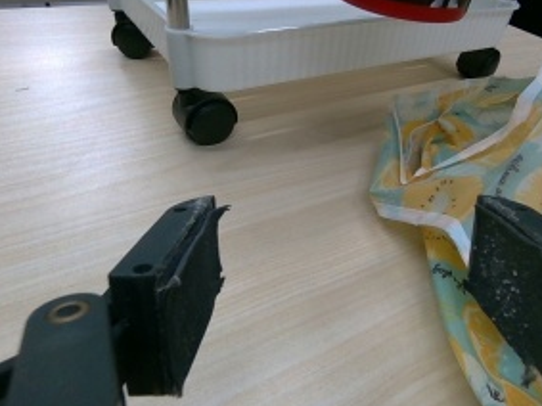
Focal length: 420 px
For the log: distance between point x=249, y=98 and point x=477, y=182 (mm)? About 204 mm, straight-line.
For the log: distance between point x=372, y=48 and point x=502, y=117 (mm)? About 114 mm, straight-line.
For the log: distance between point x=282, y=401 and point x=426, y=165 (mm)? About 166 mm, straight-line.
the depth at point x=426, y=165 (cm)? 25.2 cm or so.
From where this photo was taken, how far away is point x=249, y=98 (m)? Estimated at 0.337 m.
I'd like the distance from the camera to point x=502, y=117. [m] Roughly 0.299 m.
